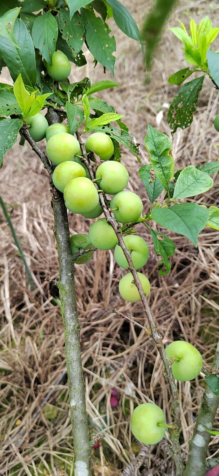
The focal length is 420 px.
A ruler laid along the green leaf at x=160, y=155 would read about 6 cm.
Seen from the camera, the leaf with holes at x=99, y=39 lies at a depth of 48 cm.
Measured point to point, the green leaf at x=160, y=155 and the yellowish-green plum at x=184, y=360 are 19 cm apart.
For the yellowish-green plum at x=184, y=360, the width is 4 cm.
From the image, the width of the leaf with holes at x=99, y=39 is estimated at 3 cm.
